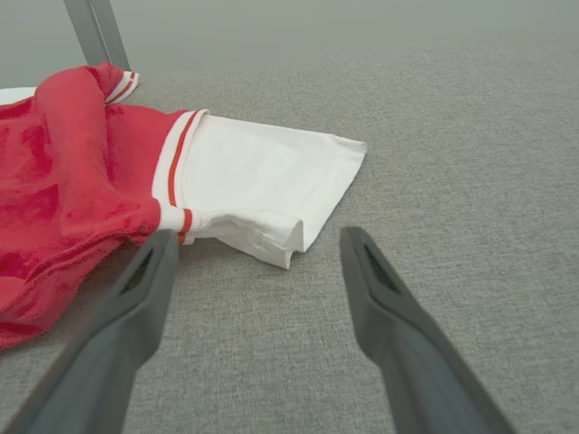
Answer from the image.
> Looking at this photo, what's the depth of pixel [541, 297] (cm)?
Roughly 18.7 cm.
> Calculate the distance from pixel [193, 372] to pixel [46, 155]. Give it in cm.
That's roughly 16.5 cm.
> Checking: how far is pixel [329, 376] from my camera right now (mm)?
Its depth is about 162 mm.
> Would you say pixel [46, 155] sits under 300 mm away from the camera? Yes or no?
Yes
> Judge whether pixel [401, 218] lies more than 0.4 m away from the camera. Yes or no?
No
